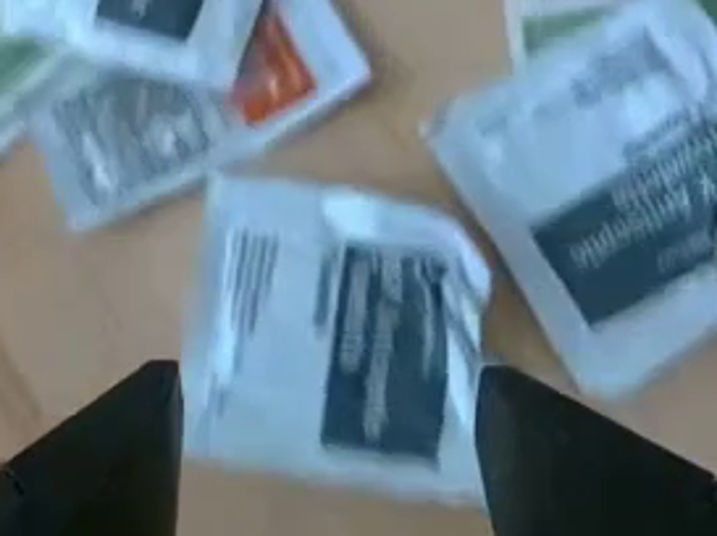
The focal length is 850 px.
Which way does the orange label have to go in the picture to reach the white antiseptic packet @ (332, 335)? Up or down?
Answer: down
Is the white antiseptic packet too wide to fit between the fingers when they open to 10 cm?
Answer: nope
